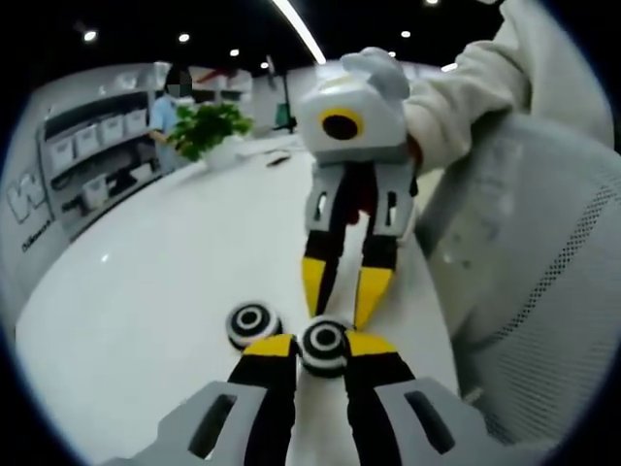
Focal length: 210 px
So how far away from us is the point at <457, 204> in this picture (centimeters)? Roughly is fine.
21
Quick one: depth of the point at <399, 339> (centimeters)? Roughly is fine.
13
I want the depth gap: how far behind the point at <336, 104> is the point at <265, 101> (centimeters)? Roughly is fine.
358
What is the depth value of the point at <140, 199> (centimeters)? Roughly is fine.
63
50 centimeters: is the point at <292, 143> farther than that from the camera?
Yep
